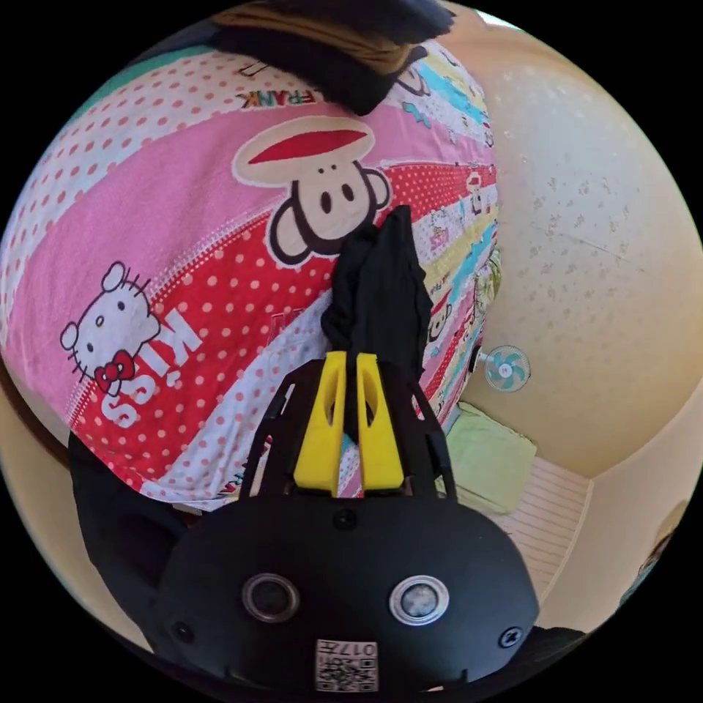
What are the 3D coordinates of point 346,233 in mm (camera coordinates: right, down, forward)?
(-9, -140, 206)

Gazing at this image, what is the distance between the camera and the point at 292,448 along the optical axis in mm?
70

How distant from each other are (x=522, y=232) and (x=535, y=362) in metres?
0.955

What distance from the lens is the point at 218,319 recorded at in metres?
0.138

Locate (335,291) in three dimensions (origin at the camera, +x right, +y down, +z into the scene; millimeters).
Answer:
(-21, -73, 212)

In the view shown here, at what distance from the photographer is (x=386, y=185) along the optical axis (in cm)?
21.6

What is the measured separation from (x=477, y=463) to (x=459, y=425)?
1.471ft

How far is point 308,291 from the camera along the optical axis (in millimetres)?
196

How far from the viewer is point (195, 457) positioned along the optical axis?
0.473 ft

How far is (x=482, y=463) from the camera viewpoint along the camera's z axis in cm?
168.9

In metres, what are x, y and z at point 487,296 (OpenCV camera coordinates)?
(0.675, -0.318, 0.897)

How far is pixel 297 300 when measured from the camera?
18.9 centimetres

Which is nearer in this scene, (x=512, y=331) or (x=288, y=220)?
(x=288, y=220)

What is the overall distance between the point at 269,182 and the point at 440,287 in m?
0.435

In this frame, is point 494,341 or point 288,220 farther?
point 494,341

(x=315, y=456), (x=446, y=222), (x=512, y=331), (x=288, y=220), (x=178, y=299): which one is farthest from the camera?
(x=512, y=331)

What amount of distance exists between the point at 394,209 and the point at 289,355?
23.9 centimetres

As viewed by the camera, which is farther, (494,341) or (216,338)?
(494,341)

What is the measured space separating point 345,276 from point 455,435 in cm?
215.1

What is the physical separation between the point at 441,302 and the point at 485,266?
64.1 cm

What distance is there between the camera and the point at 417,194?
10.67 inches

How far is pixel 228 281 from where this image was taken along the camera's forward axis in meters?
0.135

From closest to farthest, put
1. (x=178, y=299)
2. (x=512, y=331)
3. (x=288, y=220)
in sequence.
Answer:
1. (x=178, y=299)
2. (x=288, y=220)
3. (x=512, y=331)
